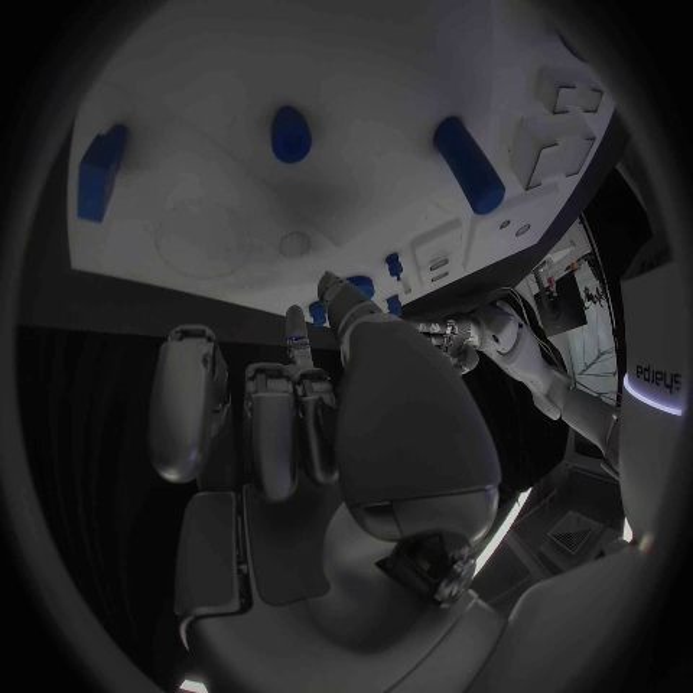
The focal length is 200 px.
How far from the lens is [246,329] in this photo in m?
0.239

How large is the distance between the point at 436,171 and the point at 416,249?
0.088 m

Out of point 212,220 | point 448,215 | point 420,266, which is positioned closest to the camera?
point 212,220

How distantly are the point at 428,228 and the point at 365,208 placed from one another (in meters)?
0.085

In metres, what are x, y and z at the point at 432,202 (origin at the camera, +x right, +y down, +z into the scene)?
(0.069, -0.088, 0.124)

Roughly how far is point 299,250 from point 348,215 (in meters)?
0.050

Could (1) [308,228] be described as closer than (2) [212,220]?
No

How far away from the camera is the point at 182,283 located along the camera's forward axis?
11.8 cm

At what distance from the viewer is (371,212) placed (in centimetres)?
10.5

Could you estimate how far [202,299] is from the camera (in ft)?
0.485

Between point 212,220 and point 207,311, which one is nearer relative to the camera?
point 212,220

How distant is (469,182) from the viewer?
0.187 ft

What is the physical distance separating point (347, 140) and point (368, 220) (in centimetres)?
5.1

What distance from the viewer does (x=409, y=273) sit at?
22.6cm

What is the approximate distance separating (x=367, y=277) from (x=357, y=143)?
0.147m

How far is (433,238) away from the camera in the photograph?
158mm

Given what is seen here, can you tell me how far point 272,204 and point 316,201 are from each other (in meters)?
0.029

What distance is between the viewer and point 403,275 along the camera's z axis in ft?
0.740

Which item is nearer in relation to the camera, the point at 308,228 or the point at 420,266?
the point at 308,228

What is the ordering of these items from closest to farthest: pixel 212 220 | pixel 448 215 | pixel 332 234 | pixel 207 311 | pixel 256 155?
pixel 256 155, pixel 212 220, pixel 332 234, pixel 448 215, pixel 207 311

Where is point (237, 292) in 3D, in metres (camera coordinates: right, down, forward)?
(-0.096, -0.039, 0.159)

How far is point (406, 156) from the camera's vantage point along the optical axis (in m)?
0.074

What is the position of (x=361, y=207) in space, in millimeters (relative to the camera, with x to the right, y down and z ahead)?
(11, -63, 100)
